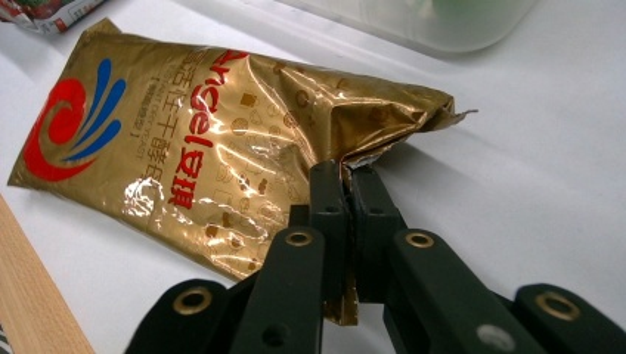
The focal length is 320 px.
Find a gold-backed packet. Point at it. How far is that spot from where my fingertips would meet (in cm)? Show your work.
Where the fingertips would meet: pixel (337, 195), depth ≈ 11.2 cm
Gold-backed packet: pixel (183, 133), depth ≈ 10.4 cm
Forward = object depth - fingertip depth = 10.4 - 11.2 = -0.8 cm
Right of the fingertips ≈ -5.1 cm
Down from the fingertips ≈ -2.1 cm
Total distance = √(forward² + right² + down²) = √((-0.8)² + (-5.1)² + (-2.1)²) = 5.6 cm
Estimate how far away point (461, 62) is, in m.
0.141
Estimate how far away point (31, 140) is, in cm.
15.1
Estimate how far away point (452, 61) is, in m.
0.142
